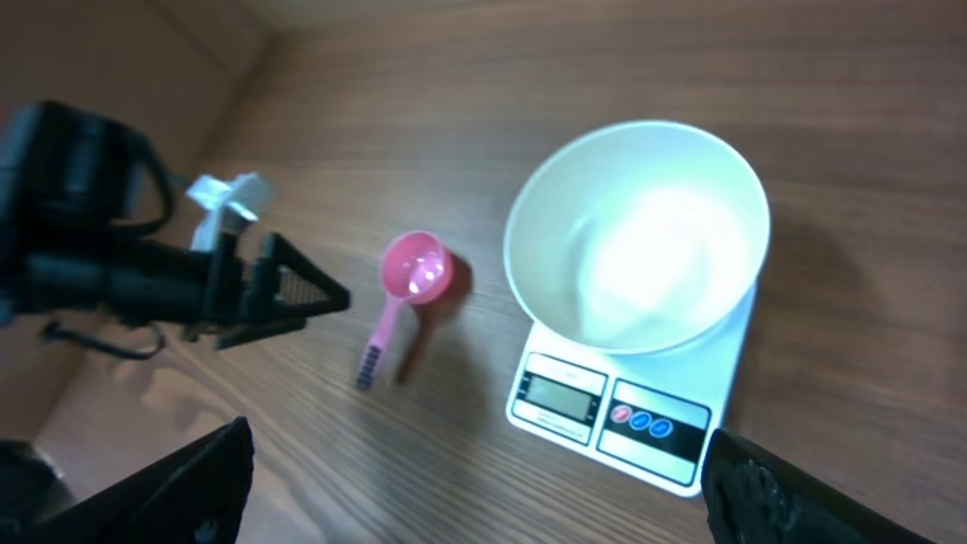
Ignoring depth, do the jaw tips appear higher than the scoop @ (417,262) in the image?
no
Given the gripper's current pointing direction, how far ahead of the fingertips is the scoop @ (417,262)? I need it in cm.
39.8 centimeters
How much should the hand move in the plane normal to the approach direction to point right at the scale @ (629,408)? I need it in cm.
right 10.8 centimeters and down 16.7 centimeters
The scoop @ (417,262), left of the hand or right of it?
left
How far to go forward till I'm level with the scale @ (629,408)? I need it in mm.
210 millimeters
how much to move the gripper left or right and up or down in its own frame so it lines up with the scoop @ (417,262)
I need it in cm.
left 6.6 centimeters and down 13.3 centimeters
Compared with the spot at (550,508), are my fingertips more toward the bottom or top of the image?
top
